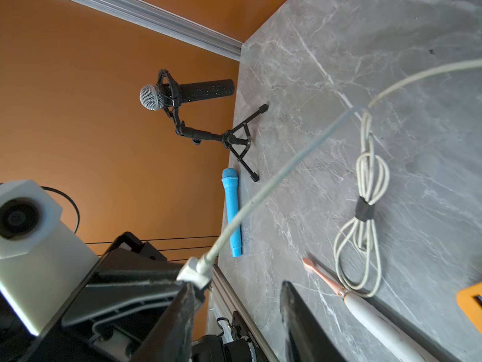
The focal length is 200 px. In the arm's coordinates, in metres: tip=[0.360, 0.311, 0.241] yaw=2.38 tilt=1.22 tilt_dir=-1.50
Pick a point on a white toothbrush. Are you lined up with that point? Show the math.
White toothbrush: pixel (401, 344)
Spot straight below the gripper: (455, 260)
Offset right in the picture ≈ -0.049 m
Offset up in the picture ≈ -0.082 m
Picture right, in the arm's axes = (cos(yaw), sin(yaw)) = (cos(2.38), sin(2.38)) = (-0.724, 0.690)
Picture up, in the arm's axes = (-sin(yaw), cos(yaw)) = (-0.690, -0.724)
Move = offset right * picture right + offset up * picture up = -0.049 * (-0.724, 0.690) + (-0.082) * (-0.690, -0.724) = (0.092, 0.026) m
New position = tip + move = (0.360, 0.311) + (0.092, 0.026) = (0.452, 0.337) m
Length of the move = sqrt(0.092^2 + 0.026^2) = 0.096 m
Lined up (within 0.02 m)? 0.096 >= 0.02, so no
